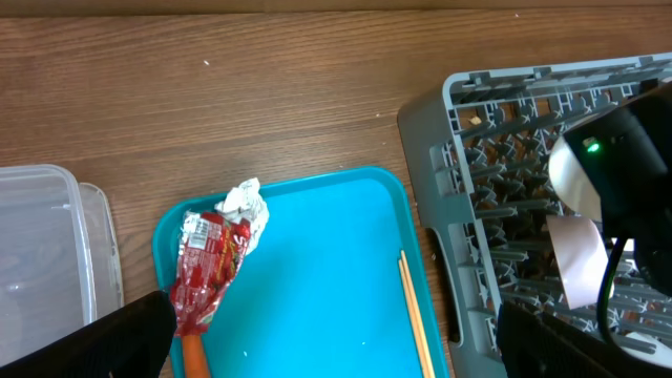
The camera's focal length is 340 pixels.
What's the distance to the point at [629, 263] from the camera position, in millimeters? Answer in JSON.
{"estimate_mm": 476}
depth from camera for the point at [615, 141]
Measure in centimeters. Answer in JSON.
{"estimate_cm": 20.7}
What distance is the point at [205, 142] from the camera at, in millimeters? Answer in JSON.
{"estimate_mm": 404}
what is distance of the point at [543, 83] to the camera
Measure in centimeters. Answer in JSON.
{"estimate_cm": 47.3}
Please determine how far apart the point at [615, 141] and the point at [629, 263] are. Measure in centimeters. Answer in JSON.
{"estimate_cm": 38.5}
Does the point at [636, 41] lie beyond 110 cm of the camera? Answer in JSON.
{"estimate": false}
